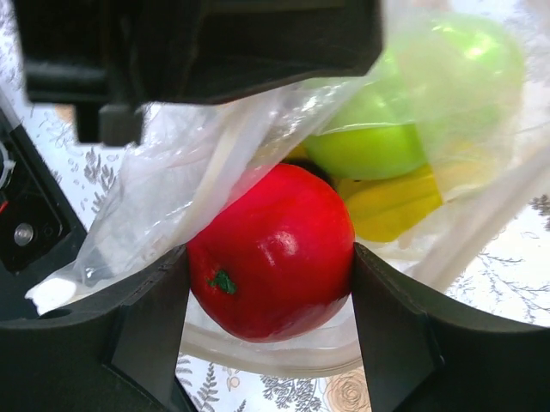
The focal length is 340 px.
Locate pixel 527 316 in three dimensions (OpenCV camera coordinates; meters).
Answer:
(0.177, 0.075, 0.235)

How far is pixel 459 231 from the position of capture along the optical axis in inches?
9.63

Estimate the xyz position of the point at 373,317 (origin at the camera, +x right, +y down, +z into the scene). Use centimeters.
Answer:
(3.3, 3.6, 11.3)

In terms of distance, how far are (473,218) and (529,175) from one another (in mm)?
53

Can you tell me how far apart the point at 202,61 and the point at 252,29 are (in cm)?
1.5

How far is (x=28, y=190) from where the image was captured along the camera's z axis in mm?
313

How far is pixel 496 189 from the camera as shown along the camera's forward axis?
244mm

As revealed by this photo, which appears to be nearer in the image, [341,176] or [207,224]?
[207,224]

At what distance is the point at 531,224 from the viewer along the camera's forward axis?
24.1 centimetres

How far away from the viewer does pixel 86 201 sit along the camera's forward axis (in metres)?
0.307

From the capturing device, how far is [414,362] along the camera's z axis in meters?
0.081

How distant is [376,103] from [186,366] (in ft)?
0.792

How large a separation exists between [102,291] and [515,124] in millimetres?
292

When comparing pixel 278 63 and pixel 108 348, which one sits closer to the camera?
pixel 108 348

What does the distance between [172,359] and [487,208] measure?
9.30 inches

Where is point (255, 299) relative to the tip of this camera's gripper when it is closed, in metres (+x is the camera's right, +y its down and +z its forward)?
(-0.006, 0.013, -0.026)

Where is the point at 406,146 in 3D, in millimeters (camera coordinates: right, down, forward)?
(63, -30, 161)

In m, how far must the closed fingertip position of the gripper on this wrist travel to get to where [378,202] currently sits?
0.077

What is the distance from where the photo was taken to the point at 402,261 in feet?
0.789

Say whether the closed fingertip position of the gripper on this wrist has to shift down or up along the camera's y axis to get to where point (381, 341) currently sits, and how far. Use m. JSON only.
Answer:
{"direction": "down", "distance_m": 0.022}

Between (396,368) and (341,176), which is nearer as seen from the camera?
(396,368)

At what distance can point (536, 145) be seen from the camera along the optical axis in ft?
0.811

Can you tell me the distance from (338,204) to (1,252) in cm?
33.1

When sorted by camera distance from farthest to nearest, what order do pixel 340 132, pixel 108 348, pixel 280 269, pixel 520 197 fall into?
pixel 520 197 → pixel 340 132 → pixel 280 269 → pixel 108 348

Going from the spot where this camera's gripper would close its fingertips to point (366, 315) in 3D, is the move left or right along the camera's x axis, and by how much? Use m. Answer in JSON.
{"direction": "right", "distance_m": 0.034}

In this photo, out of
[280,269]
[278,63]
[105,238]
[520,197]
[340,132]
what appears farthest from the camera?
[105,238]

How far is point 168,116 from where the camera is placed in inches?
11.72
